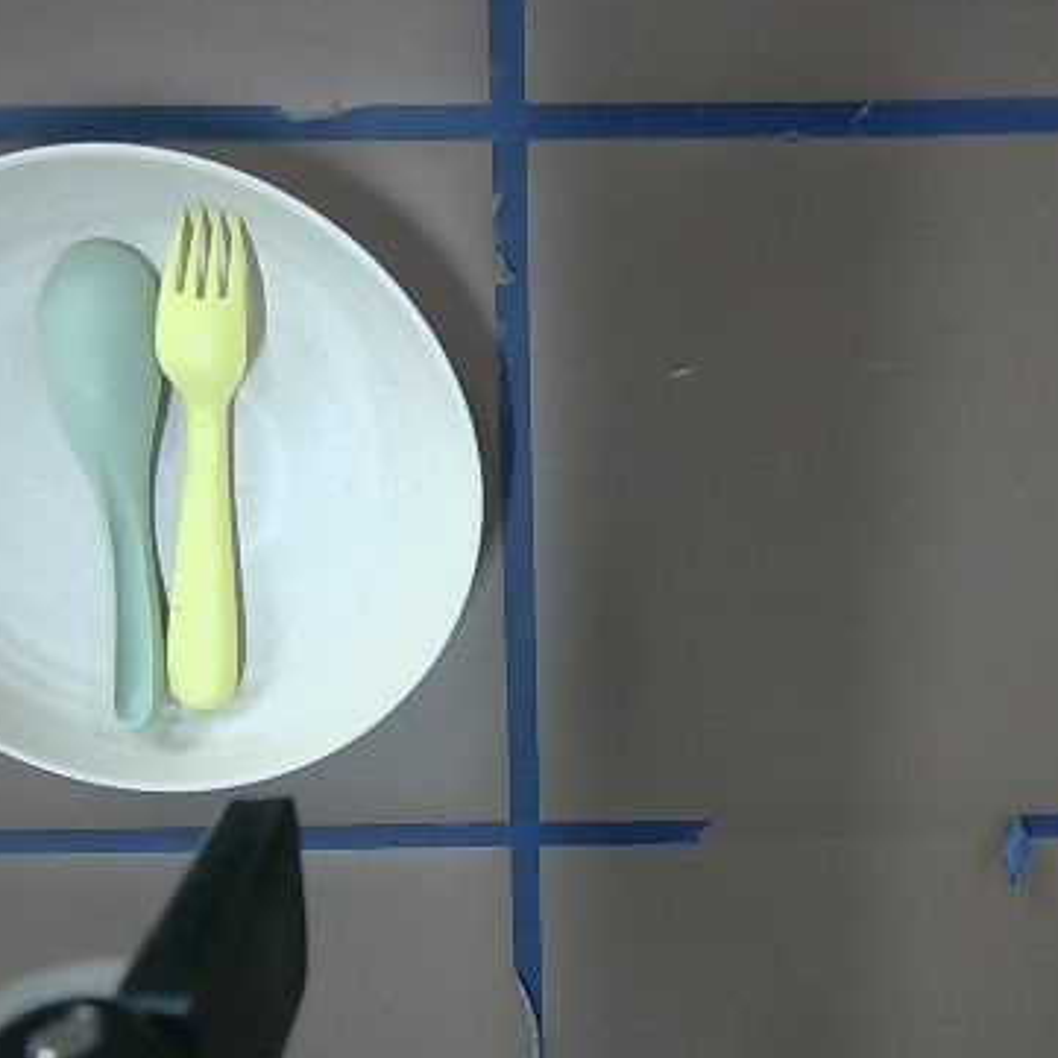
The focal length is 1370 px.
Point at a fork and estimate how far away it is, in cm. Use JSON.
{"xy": [206, 279], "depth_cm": 38.7}
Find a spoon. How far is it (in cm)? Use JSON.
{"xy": [101, 285], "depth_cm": 38.7}
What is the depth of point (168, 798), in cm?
46.5
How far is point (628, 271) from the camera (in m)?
0.40
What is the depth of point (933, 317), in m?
0.41
